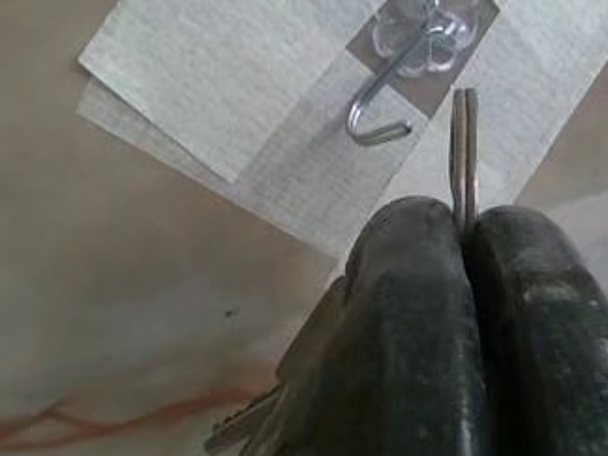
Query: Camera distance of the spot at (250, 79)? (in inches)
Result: 4.5 in
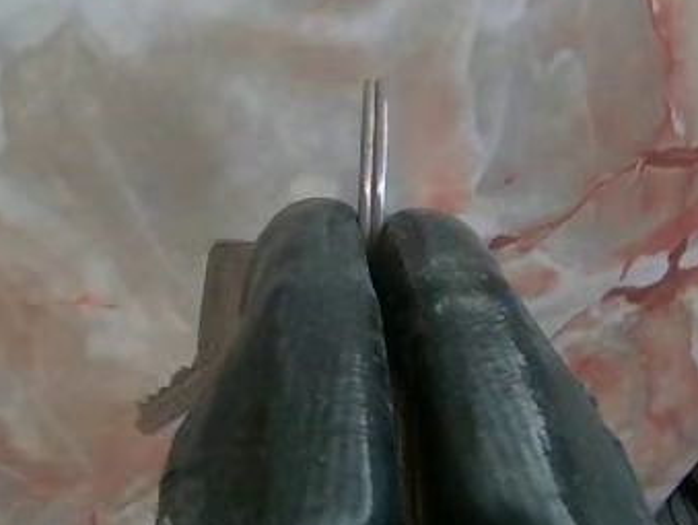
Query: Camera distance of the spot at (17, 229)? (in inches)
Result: 11.0 in
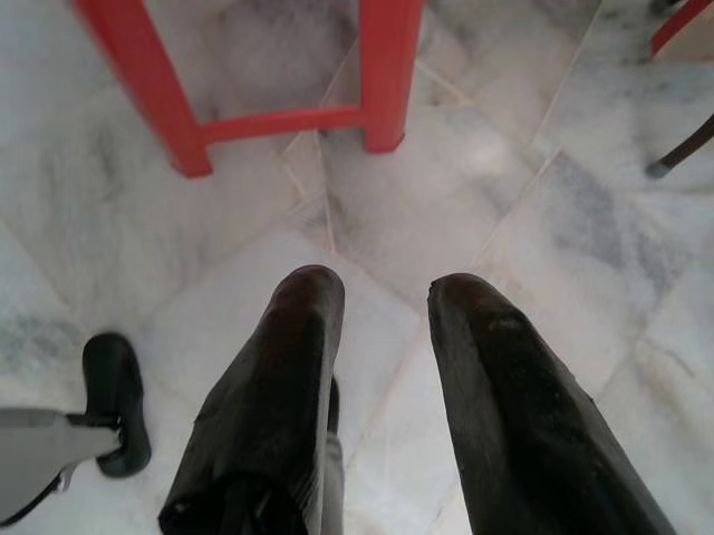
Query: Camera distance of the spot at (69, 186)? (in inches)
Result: 25.6 in
